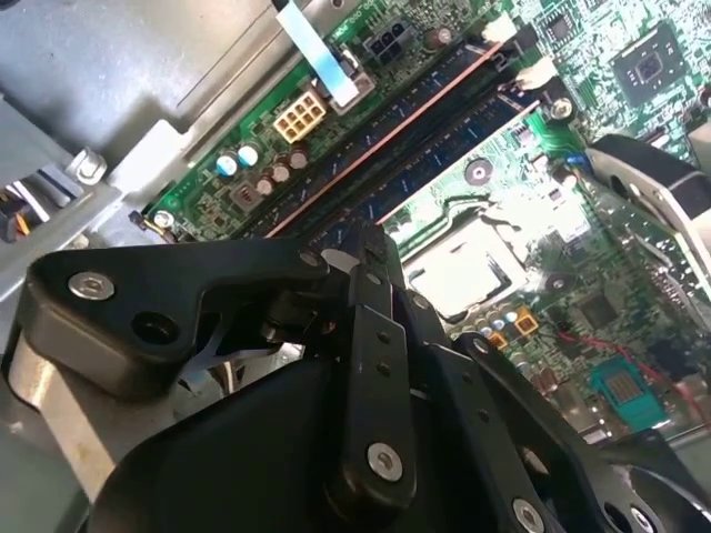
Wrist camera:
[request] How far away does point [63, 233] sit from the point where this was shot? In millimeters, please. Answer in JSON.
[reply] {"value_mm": 155}
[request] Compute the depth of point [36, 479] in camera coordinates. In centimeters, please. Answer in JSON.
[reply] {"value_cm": 19.6}
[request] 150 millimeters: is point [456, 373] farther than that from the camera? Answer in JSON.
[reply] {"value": false}
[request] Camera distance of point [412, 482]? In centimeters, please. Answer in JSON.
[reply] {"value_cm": 6.2}
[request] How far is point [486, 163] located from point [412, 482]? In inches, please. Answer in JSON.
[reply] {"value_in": 5.9}
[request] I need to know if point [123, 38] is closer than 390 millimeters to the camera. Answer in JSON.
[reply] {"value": true}
